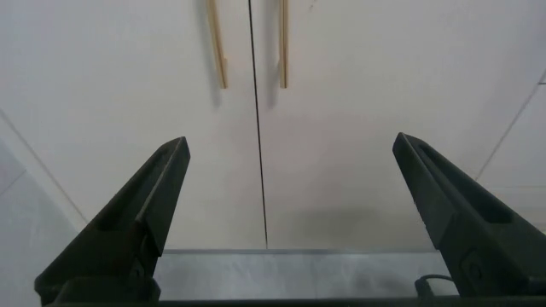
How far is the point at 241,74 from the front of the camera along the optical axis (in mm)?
383

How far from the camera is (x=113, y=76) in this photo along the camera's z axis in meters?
0.38

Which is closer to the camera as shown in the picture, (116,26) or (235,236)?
(116,26)

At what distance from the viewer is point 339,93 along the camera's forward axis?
15.91 inches

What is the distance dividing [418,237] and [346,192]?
265 mm

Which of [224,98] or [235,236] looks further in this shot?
[235,236]

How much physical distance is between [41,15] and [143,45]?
116 mm

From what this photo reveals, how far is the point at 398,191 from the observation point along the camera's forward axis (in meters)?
0.55

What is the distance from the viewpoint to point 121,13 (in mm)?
326

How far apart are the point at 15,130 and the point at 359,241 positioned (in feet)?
2.33

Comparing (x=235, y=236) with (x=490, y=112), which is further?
(x=235, y=236)

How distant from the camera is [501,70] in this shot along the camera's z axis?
38.2 centimetres

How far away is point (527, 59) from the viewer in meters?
0.37

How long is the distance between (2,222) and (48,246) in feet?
0.38

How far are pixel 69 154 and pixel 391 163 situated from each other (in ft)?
1.84

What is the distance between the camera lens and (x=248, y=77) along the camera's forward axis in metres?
0.39

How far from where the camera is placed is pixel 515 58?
1.214ft

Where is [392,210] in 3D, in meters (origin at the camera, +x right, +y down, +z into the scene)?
(0.257, 0.113, 0.594)

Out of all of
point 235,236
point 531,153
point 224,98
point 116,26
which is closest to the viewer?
point 116,26

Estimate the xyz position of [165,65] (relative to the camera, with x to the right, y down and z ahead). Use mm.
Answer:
(-143, -123, 370)

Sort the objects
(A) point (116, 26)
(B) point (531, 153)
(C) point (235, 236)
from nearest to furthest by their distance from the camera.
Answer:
(A) point (116, 26) < (B) point (531, 153) < (C) point (235, 236)

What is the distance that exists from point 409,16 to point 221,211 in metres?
0.47

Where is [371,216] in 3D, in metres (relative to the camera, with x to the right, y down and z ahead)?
(0.216, 0.128, 0.608)
